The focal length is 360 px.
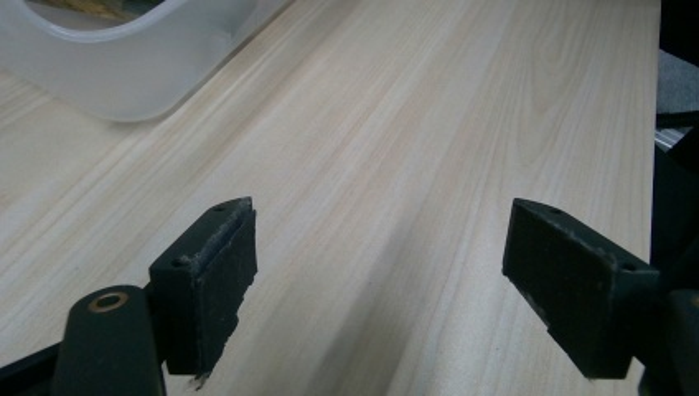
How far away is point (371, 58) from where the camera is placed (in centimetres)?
20.0

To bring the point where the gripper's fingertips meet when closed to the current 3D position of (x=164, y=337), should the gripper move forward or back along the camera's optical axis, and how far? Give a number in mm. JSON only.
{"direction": "back", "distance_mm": 48}

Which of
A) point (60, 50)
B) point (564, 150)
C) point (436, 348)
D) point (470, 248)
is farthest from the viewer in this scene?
point (564, 150)

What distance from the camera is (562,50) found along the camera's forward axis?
0.24 m

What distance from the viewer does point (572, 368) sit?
0.14 metres

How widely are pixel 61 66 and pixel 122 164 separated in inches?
1.60

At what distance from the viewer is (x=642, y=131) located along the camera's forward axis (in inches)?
8.43

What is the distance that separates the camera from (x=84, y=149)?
0.14 meters

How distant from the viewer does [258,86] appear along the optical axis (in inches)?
6.91

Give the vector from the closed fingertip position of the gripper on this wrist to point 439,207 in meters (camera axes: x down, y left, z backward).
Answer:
(-0.004, -0.031, -0.049)

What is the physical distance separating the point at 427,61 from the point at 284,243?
13.7 cm

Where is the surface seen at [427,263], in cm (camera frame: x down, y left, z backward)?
(2.7, -3.2, -14.8)

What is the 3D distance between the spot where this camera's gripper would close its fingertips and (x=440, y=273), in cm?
5.0

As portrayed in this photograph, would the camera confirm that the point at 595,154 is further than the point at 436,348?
Yes

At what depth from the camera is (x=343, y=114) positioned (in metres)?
0.18

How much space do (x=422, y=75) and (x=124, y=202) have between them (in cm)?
16.0

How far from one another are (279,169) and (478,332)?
0.10 m

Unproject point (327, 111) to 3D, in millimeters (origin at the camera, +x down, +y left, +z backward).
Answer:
(-43, 11, -176)

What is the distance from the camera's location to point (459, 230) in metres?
0.16

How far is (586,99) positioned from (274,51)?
188 millimetres

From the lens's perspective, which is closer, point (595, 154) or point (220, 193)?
point (220, 193)

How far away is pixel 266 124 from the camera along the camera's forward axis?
16.6 centimetres

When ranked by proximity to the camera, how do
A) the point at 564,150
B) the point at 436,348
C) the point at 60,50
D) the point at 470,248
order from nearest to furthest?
the point at 60,50 → the point at 436,348 → the point at 470,248 → the point at 564,150

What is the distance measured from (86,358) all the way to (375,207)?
0.387ft

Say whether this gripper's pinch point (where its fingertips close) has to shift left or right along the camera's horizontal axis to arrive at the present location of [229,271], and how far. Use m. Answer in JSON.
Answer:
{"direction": "left", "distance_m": 0.036}

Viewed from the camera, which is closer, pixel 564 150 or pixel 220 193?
pixel 220 193

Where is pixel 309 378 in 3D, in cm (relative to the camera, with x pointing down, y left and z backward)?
(6.1, 1.4, -12.1)
